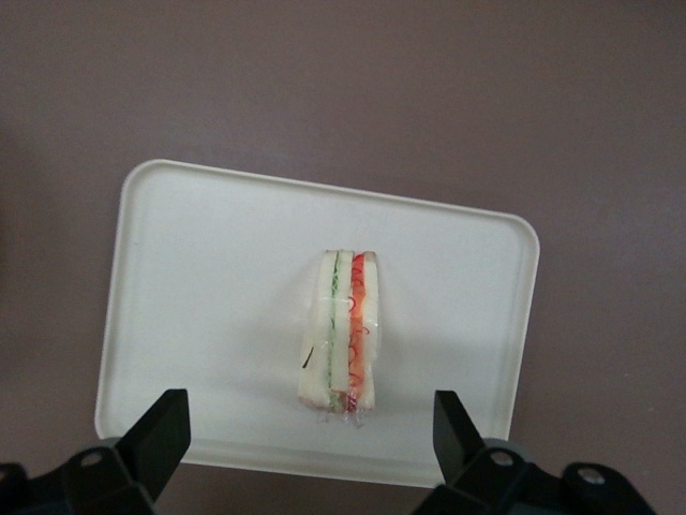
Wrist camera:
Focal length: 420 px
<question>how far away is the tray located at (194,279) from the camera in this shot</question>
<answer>14.6 inches</answer>
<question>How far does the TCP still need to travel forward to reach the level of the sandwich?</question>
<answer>6.2 inches</answer>
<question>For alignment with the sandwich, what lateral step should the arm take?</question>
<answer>right: 0.4 inches</answer>
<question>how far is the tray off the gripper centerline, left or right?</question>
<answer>left: 4.8 inches</answer>
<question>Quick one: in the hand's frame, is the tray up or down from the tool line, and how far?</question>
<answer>up: 0.1 inches</answer>
